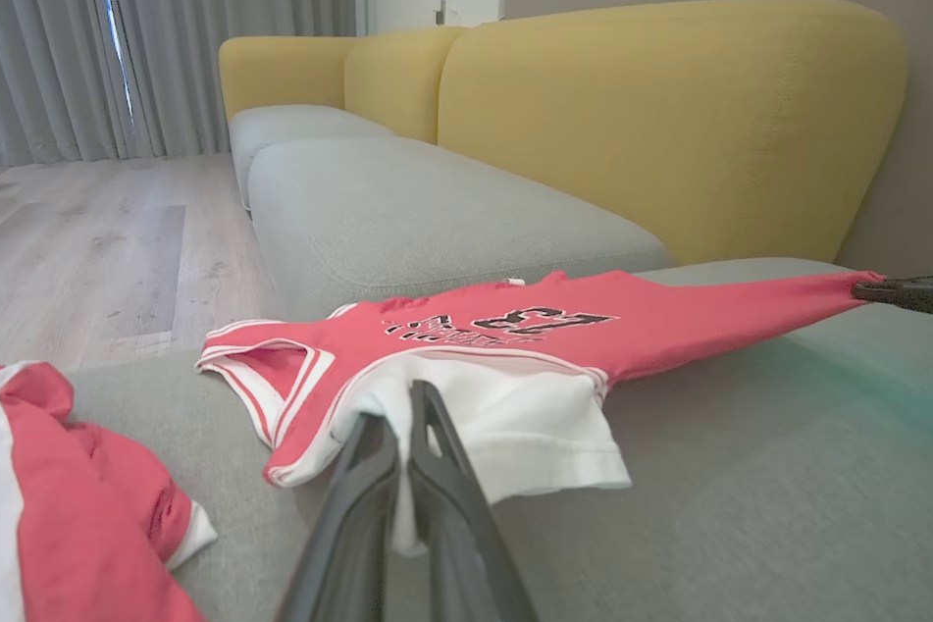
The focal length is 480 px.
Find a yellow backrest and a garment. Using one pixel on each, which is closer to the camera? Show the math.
Yellow backrest: pixel (699, 114), depth ≈ 71.6 cm
Garment: pixel (11, 519), depth ≈ 18.7 cm
Compare the depths: 18.7 < 71.6
Answer: garment
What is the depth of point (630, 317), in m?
0.32
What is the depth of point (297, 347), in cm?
32.1
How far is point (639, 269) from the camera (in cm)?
71.8
